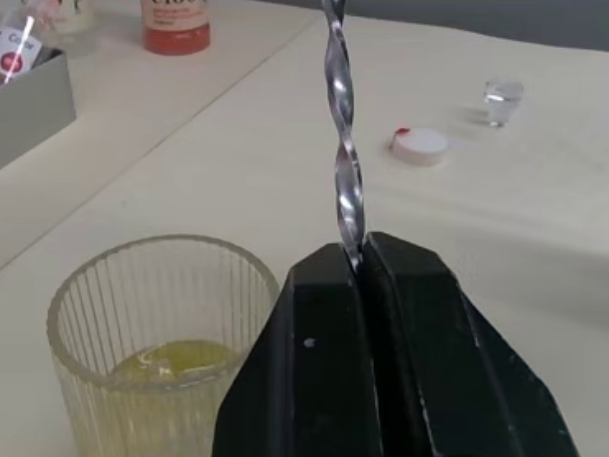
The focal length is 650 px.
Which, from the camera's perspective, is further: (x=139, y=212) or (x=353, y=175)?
(x=139, y=212)

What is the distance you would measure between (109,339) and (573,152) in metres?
0.372

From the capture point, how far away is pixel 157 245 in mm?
222

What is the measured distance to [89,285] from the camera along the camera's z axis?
0.210 m

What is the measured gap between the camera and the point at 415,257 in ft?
0.271

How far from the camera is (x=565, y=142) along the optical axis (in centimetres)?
48.4

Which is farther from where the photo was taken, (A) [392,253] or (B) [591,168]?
(B) [591,168]

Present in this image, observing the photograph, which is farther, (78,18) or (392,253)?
(78,18)

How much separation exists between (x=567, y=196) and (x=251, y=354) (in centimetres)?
39.4

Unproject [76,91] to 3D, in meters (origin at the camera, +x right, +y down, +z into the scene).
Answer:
(-0.190, -0.115, 0.541)

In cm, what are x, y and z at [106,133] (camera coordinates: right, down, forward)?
(-14.7, -7.0, 48.3)

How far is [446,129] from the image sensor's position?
1.622 ft

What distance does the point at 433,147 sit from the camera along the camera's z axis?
1.479 ft

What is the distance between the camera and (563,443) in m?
0.062

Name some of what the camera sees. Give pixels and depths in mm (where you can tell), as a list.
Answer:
- spoon [334,87]
- cap [420,145]: 451 mm

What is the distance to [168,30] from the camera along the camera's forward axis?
594 millimetres

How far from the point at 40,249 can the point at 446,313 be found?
13.45 inches
